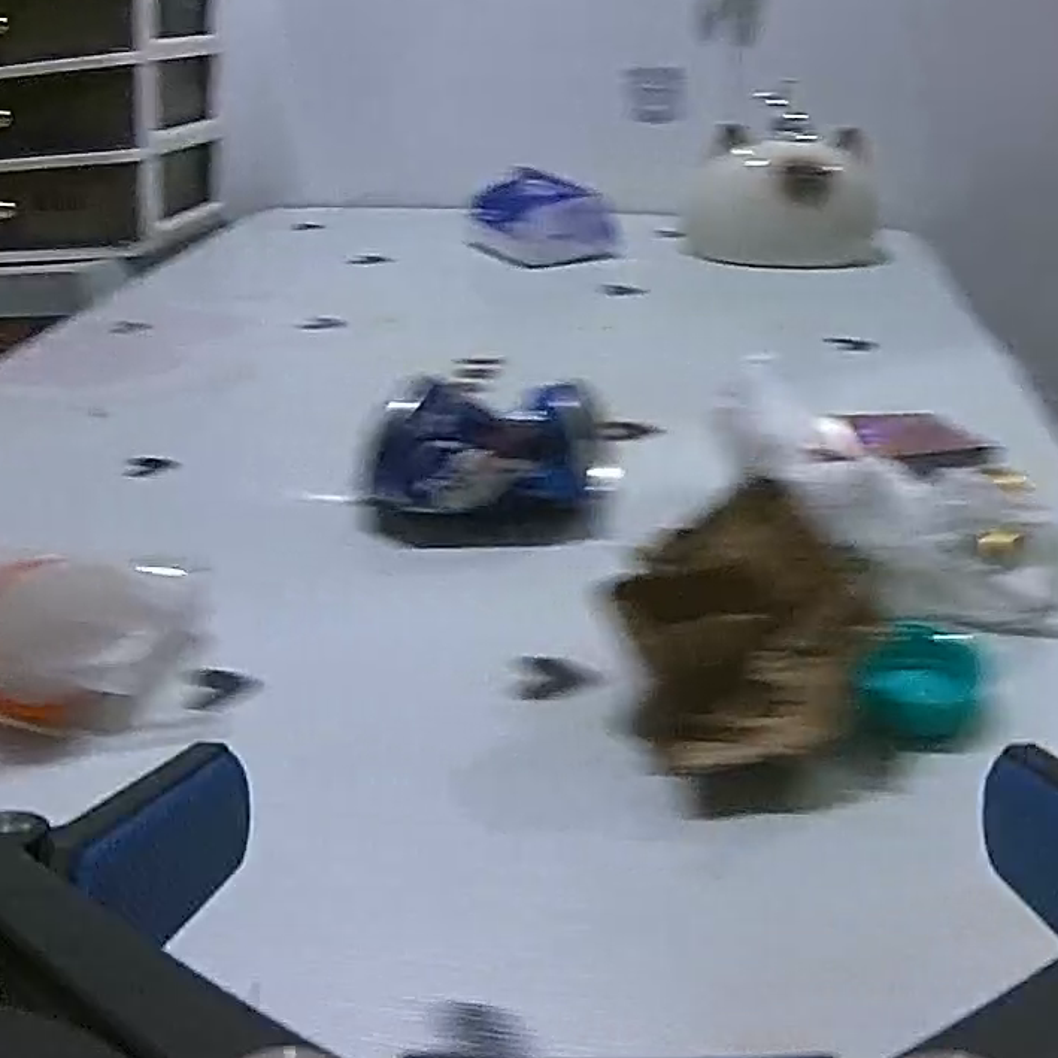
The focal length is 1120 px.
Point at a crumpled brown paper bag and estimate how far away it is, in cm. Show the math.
Pixel: (743, 646)
Opposite edges: (637, 721), (861, 560)
Size in the image = √((861 − 637)² + (721 − 560)²) = 276 px
Physical size ≈ 9.1 cm
Distance = focal length × physical size / size in the image = 1120 × 9.1 / 276 = 36.9 cm
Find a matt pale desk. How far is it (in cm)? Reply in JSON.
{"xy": [349, 721], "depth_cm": 35.3}
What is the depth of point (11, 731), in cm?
33.3
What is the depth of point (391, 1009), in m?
0.246
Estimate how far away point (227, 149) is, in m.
1.136
